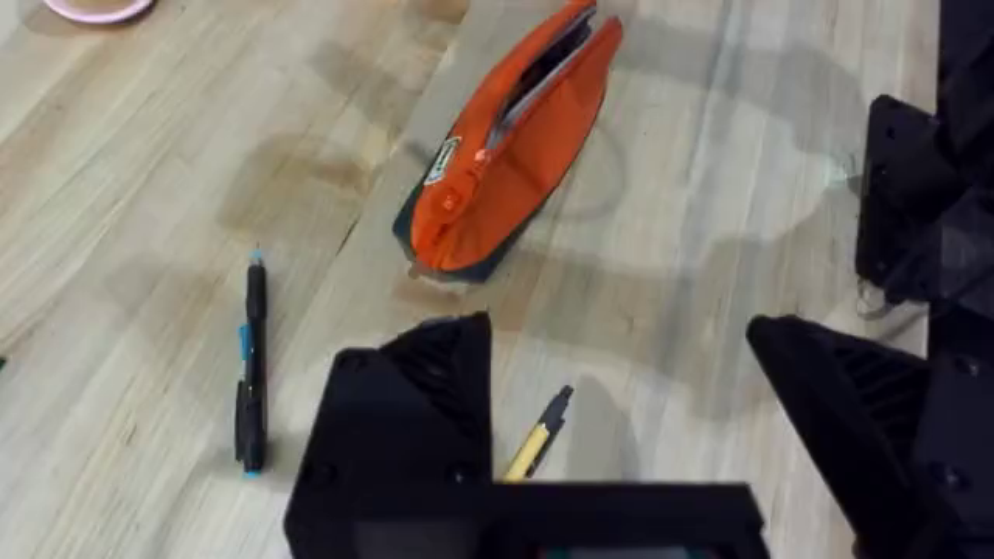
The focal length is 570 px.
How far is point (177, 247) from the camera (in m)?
0.369
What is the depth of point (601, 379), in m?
0.392
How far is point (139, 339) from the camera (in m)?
0.345
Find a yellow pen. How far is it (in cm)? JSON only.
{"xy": [536, 435], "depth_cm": 36.2}
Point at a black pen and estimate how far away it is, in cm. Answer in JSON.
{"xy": [252, 364], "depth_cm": 34.5}
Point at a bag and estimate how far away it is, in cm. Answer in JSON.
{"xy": [514, 142], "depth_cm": 34.3}
